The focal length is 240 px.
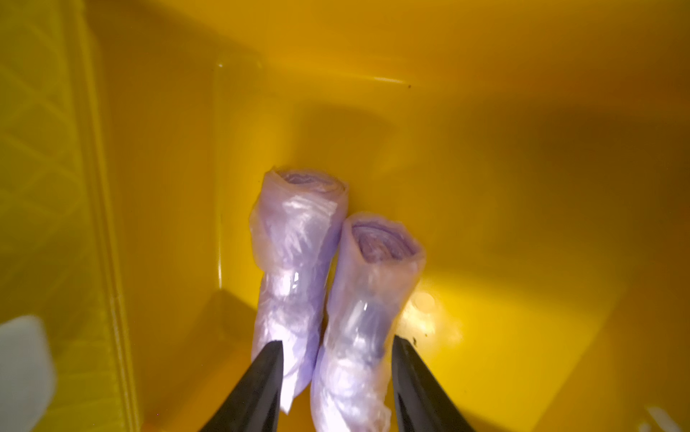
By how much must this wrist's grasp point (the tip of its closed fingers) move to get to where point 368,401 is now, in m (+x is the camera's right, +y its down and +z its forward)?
(0.012, 0.021, 0.005)

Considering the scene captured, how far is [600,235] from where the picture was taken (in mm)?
86

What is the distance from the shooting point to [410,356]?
0.08 metres

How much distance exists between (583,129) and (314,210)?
0.10 metres

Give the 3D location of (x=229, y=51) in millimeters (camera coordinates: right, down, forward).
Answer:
(-50, -71, 112)

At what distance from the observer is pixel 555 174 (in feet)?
0.28

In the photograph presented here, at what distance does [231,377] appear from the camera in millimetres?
158

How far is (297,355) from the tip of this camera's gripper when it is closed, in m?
0.02

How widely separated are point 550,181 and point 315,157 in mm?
95

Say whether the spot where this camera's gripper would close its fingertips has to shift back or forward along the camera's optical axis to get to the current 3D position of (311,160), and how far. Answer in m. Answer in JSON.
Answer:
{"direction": "forward", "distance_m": 0.025}

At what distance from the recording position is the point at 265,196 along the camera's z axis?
0.09 meters

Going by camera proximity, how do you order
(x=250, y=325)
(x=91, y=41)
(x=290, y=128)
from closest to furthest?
(x=91, y=41) < (x=290, y=128) < (x=250, y=325)

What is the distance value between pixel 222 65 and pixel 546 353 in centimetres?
19.2

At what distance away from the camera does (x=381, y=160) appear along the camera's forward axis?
108 millimetres

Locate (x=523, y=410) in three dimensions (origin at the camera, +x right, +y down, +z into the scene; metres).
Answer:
(0.087, 0.085, 0.113)

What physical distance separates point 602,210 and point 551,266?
0.079ft

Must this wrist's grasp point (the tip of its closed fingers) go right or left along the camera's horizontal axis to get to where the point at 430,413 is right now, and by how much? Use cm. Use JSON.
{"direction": "right", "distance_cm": 2.3}

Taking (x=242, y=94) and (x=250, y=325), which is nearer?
(x=242, y=94)

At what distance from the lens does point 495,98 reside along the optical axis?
87mm

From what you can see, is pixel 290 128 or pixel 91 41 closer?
pixel 91 41

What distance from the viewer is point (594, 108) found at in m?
0.08

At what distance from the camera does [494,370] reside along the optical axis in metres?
0.11

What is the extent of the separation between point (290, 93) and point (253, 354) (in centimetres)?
11.7

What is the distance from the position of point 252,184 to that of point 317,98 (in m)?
0.06

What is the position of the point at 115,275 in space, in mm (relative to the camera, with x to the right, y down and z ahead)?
(-78, 19, 85)

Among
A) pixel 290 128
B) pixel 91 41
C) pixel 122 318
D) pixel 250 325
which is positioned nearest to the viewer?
pixel 91 41

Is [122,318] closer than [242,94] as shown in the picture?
Yes
